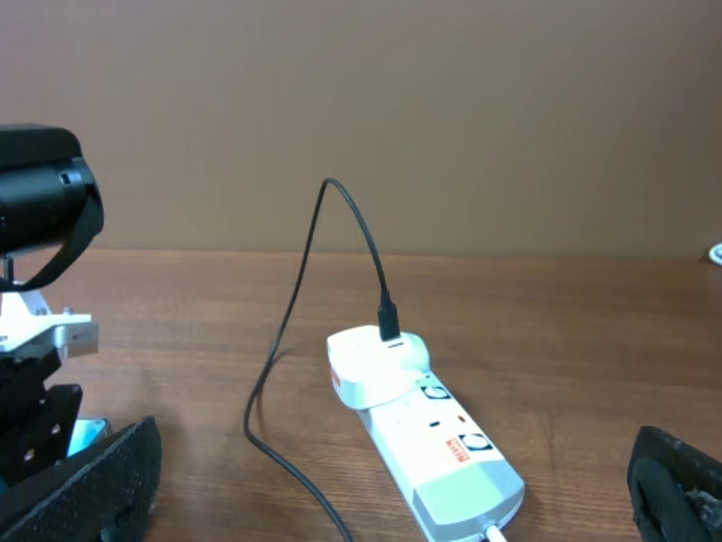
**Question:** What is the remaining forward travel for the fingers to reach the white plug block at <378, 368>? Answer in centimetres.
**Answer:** 21

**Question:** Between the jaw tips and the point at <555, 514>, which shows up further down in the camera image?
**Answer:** the point at <555, 514>

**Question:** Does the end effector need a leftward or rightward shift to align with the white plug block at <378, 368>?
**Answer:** left

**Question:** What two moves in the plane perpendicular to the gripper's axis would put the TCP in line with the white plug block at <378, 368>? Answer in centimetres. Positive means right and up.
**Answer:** -1, -13

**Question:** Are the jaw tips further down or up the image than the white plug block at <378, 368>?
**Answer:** down

